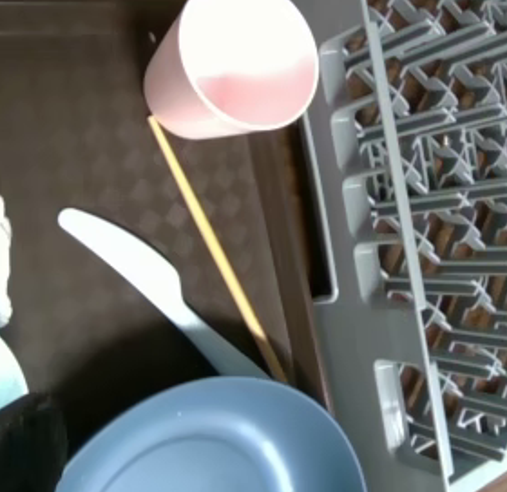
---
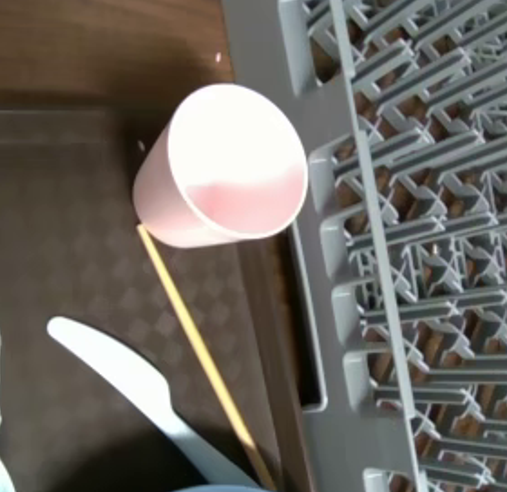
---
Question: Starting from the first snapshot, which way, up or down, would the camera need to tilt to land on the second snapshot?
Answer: up

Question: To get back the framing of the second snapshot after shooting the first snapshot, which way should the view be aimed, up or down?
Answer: up

